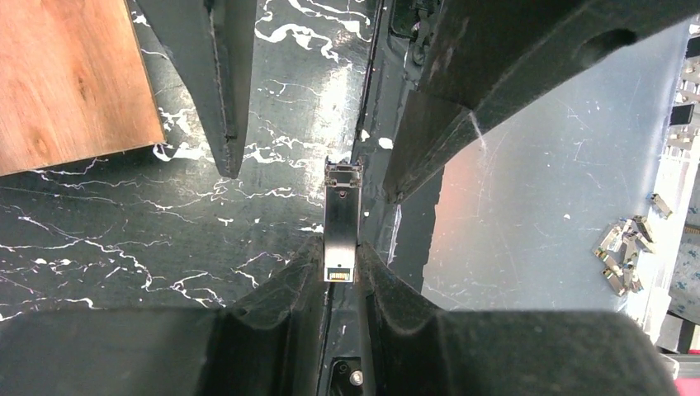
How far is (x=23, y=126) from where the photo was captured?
1.090 ft

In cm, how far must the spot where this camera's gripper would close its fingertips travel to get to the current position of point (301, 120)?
28.9

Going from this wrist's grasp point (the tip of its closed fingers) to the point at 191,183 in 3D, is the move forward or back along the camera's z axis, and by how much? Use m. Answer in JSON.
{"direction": "forward", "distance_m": 0.239}

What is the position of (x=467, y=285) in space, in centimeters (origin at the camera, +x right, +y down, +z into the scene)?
(17.3, 11.8, 49.6)

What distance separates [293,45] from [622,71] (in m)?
0.49

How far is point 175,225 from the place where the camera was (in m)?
0.39

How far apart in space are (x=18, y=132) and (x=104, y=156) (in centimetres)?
7.0

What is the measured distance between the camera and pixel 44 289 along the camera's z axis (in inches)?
14.23

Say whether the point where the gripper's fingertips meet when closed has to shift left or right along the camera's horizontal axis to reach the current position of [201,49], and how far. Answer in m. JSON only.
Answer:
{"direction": "left", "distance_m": 0.026}

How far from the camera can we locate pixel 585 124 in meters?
0.52

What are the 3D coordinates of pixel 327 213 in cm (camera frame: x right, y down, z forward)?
(-0.6, 0.4, 13.7)

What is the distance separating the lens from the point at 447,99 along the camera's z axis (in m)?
0.09

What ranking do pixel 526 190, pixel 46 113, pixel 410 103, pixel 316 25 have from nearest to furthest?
pixel 410 103
pixel 46 113
pixel 316 25
pixel 526 190

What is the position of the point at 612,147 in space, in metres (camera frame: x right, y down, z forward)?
(0.412, -0.083, 0.541)

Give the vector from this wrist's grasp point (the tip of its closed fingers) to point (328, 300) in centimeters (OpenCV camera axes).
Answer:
(-1.7, 10.6, 29.6)

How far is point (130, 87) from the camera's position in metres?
0.35

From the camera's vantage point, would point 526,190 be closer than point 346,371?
No

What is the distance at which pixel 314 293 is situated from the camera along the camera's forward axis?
96 mm

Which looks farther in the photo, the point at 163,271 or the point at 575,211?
the point at 575,211

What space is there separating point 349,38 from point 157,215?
29.5 centimetres

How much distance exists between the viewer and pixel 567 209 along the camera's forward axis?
53.0 centimetres

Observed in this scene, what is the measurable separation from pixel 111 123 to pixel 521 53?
390 mm

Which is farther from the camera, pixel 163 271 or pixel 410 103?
pixel 163 271

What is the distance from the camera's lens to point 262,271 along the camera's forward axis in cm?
41.8

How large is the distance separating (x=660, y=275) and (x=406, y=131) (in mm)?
719

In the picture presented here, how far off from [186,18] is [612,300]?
2.364 feet

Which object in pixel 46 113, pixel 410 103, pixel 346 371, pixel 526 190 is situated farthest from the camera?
pixel 526 190
